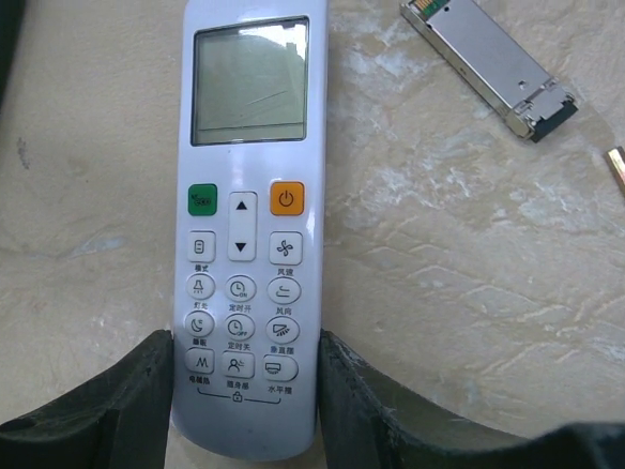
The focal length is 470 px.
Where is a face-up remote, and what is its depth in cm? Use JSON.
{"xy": [246, 214], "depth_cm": 13.3}
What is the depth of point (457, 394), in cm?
14.2
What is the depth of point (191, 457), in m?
0.165
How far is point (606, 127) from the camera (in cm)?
13.2
